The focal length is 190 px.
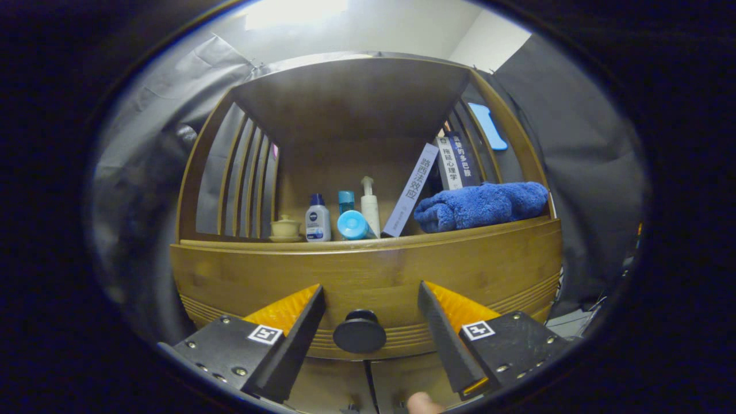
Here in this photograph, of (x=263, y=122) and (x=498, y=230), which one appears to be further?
(x=263, y=122)

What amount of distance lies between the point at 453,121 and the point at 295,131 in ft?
1.492

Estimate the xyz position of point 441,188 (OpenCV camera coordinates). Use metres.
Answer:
(0.164, -0.070, 0.422)

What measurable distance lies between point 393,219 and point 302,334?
0.298 m

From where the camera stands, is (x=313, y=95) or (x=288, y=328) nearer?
(x=288, y=328)

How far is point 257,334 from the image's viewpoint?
0.188 feet

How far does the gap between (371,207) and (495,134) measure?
70.6cm

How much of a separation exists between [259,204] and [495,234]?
1.647 ft

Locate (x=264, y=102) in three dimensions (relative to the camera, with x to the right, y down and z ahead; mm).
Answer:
(-259, -313, 318)

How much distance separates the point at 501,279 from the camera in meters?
0.154

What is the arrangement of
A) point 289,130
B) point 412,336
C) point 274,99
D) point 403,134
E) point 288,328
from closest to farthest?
point 288,328, point 412,336, point 274,99, point 289,130, point 403,134

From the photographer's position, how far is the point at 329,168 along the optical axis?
0.565 m

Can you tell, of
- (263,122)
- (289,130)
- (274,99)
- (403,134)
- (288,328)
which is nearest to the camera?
(288,328)

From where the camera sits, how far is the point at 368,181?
1.626 feet

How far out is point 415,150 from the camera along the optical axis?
0.576m

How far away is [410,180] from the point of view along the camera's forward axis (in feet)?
1.232

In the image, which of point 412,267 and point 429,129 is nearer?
point 412,267

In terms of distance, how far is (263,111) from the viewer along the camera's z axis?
0.354 meters

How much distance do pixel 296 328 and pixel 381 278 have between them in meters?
0.091

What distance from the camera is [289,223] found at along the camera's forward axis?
431 mm

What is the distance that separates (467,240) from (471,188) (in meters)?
0.081

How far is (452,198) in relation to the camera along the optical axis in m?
0.196

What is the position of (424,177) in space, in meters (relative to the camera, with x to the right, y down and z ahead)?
(0.109, -0.088, 0.374)
